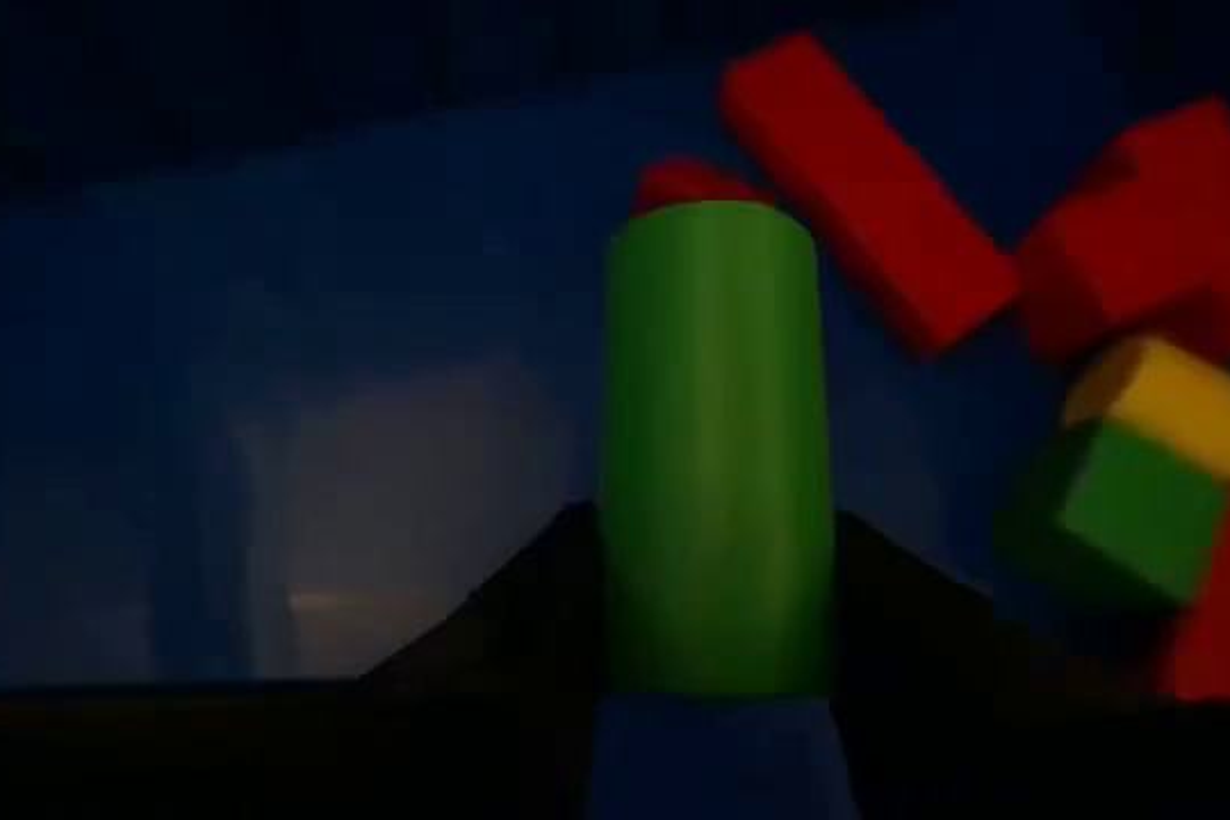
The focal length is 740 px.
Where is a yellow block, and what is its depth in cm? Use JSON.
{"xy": [1158, 388], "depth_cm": 15.4}
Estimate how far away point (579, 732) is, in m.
0.083
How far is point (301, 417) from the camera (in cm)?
16.7
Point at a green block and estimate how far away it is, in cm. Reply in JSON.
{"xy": [1112, 515], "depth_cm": 14.7}
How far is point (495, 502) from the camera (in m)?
0.166
